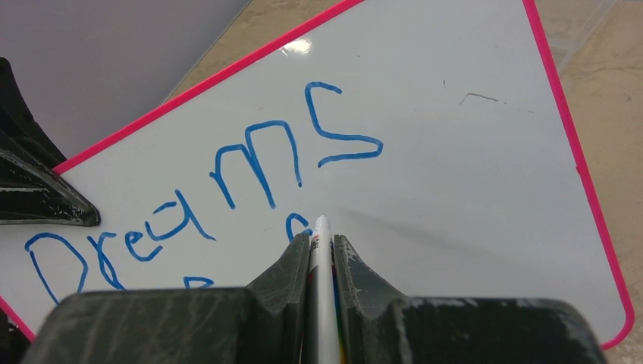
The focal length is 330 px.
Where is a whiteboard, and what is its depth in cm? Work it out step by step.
Pixel: (393, 127)
Opposite edges: (72, 159), (588, 174)
Size in the image = √((588 - 72)² + (174 - 159)²) = 516 px
Real size ≈ 33.7 cm
Depth = focal length × real size / size in the image = 330 × 33.7 / 516 = 21.6 cm
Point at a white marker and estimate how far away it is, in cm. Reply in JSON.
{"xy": [320, 286], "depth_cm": 10.0}
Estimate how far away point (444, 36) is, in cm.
19.0
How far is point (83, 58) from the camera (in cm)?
56.6
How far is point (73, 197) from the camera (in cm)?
21.8
